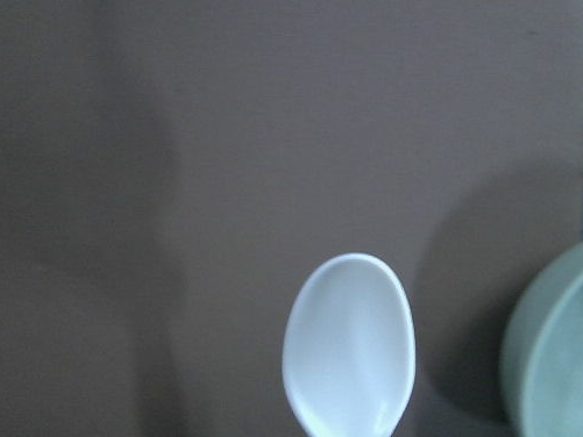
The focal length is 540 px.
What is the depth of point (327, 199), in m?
0.244
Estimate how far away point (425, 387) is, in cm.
27.1
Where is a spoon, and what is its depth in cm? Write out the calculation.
Position in the image: (349, 343)
Endpoints: (284, 382), (412, 382)
Span in the image = 412 − 284 = 128 px
Real span ≈ 3.4 cm
Distance from the camera = focal length × real span / span in the image = 540 × 3.4 / 128 = 14.3 cm
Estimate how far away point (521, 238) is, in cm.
26.6
